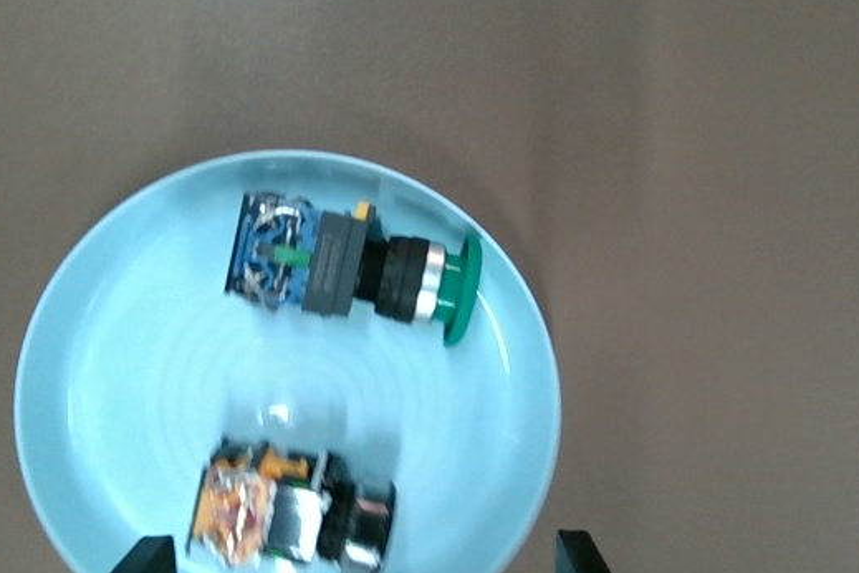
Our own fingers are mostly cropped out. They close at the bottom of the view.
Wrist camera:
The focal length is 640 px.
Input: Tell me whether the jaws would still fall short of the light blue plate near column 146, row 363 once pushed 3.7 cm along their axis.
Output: yep
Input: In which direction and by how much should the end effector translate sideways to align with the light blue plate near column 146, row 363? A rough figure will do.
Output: 8 cm left
